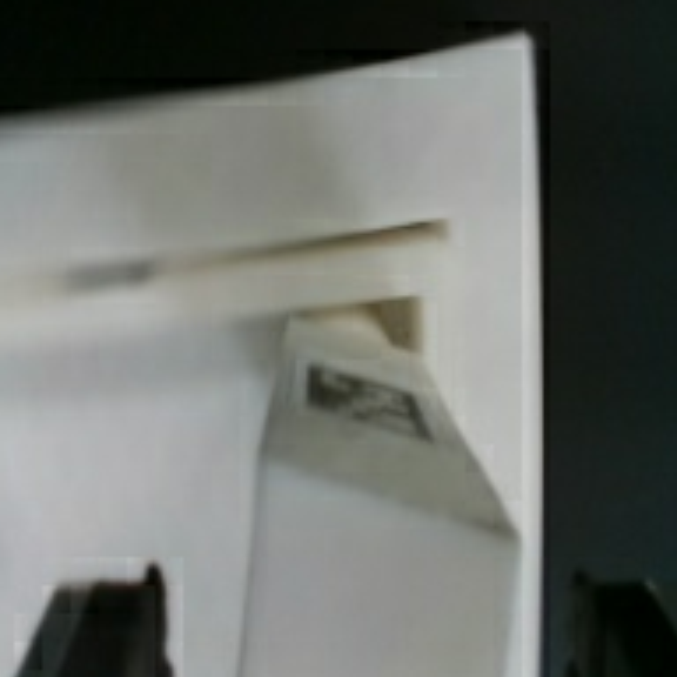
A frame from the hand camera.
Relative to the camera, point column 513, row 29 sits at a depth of 14.6 centimeters.
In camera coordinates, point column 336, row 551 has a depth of 6.5 centimeters.
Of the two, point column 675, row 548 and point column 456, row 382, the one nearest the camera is point column 456, row 382.
